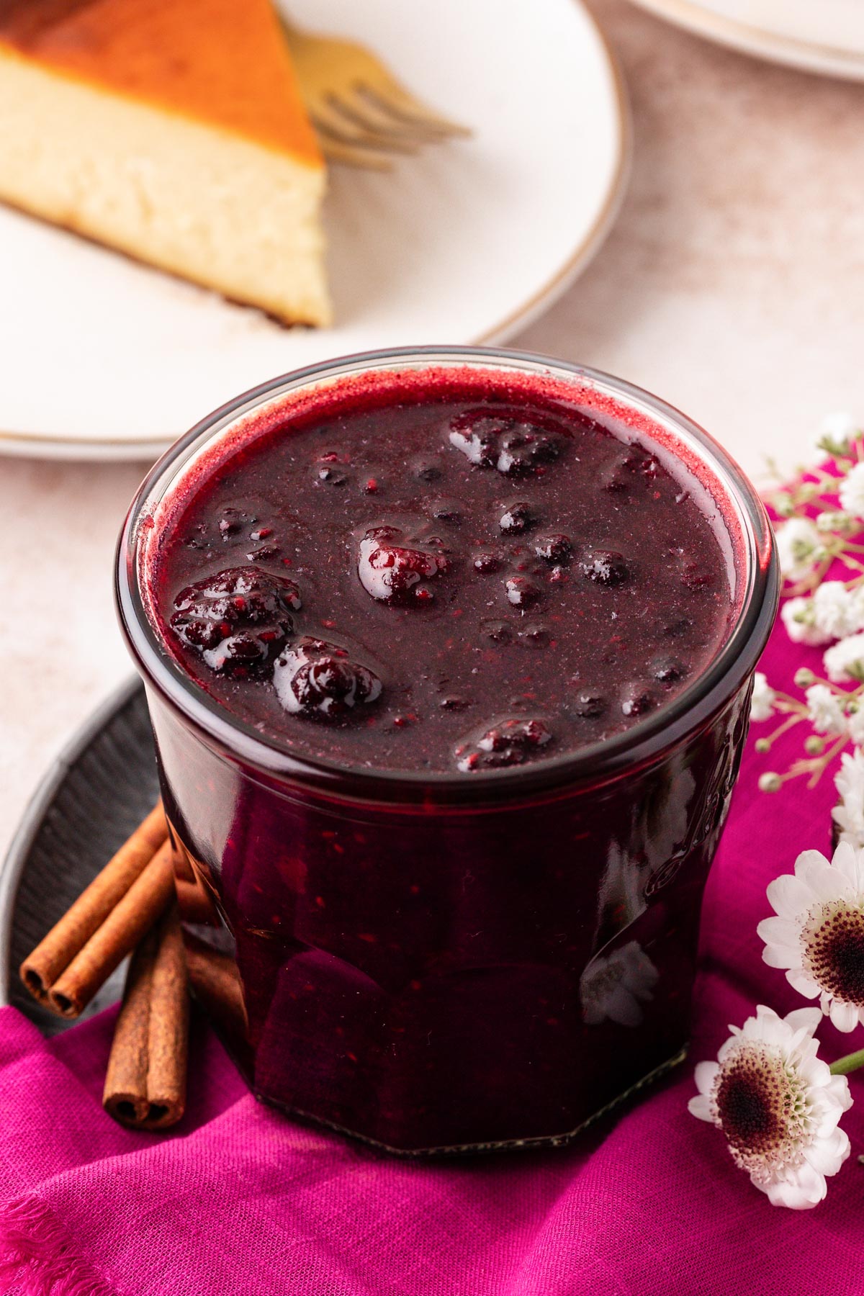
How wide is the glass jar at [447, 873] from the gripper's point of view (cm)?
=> 7.1
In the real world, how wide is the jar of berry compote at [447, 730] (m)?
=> 0.078
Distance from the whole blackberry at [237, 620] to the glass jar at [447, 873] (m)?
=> 0.043
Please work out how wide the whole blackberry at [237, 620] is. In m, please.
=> 0.017
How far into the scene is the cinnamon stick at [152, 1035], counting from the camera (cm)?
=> 32.9
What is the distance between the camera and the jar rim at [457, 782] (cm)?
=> 25.7
